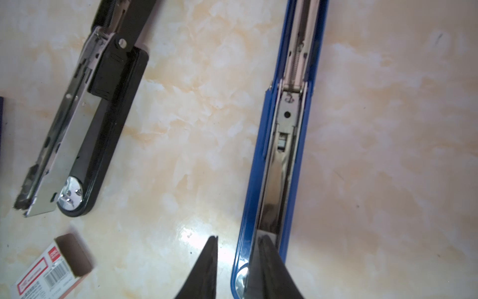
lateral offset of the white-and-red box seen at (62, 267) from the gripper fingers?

left by 152 millimeters

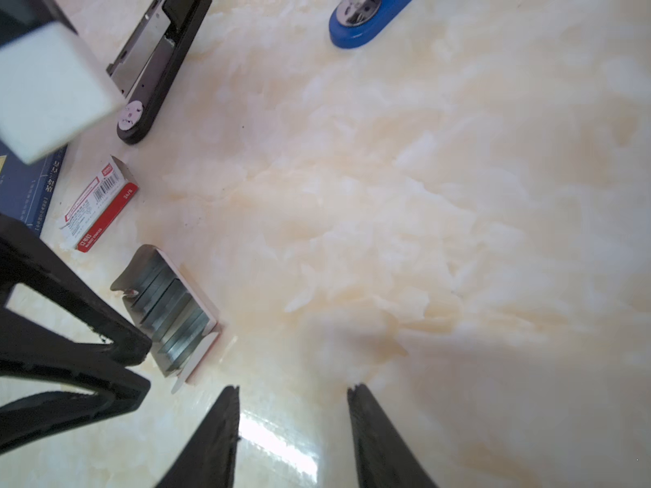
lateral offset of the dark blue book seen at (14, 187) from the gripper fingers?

left by 284 millimeters

